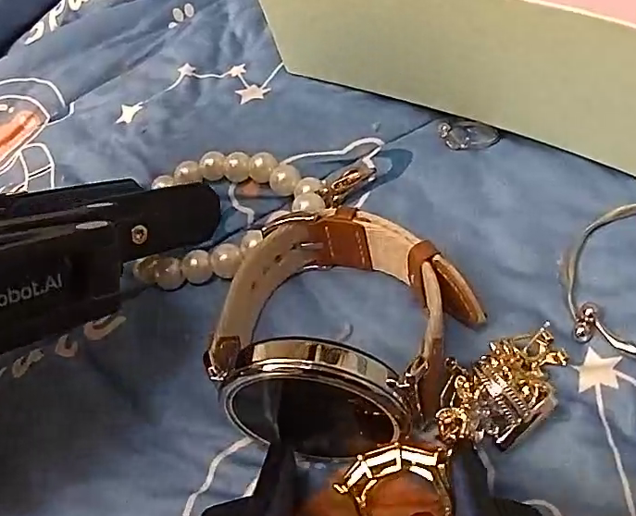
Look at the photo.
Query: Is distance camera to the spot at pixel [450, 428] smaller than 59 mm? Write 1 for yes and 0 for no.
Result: 0
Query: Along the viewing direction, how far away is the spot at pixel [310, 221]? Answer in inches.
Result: Close to 5.9 in.
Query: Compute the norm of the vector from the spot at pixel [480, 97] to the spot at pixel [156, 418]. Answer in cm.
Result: ~13.1 cm
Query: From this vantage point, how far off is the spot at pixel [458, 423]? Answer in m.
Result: Looks like 0.111 m.
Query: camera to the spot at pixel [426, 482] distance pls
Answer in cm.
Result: That's 10.8 cm.
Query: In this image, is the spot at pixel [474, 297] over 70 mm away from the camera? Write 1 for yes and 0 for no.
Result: 1
